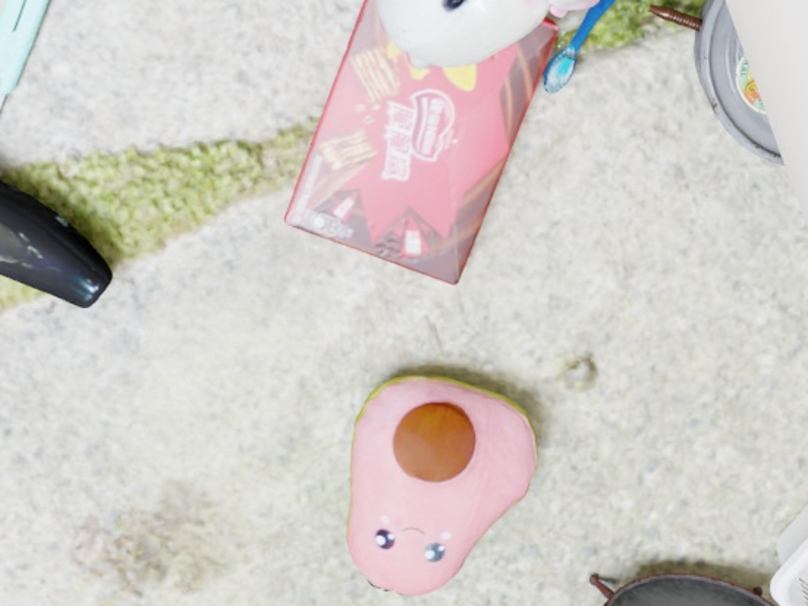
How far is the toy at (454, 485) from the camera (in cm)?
65.1
